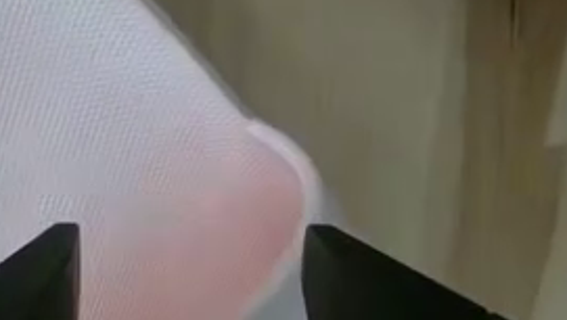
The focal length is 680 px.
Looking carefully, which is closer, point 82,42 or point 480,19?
point 82,42

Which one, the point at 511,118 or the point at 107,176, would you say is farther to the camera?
the point at 511,118

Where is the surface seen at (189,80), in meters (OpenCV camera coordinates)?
(-0.021, -0.017, 0.148)

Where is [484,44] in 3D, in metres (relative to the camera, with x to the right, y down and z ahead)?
(0.058, -0.034, 0.217)

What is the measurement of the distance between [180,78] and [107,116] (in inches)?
0.71

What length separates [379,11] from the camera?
0.197m

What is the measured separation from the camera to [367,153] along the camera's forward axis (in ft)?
0.704

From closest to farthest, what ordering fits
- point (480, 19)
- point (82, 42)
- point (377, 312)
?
point (377, 312) < point (82, 42) < point (480, 19)

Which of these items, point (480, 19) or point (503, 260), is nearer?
point (480, 19)

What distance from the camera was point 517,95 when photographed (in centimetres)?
23.1

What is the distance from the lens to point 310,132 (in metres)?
0.203

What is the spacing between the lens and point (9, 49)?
132 mm

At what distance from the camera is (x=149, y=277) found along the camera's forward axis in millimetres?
147

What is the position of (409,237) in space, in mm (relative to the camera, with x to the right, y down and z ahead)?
(39, 25, 235)

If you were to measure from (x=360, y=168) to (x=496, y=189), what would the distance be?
0.178 ft

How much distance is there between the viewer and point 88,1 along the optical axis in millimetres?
135

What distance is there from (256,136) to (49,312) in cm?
8.4

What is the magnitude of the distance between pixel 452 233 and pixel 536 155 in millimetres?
37

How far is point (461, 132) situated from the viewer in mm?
227

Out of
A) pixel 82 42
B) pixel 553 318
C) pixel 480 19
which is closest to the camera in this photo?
pixel 82 42

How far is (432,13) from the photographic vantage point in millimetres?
205

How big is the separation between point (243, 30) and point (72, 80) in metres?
0.057

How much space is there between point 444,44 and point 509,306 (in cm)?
11.0
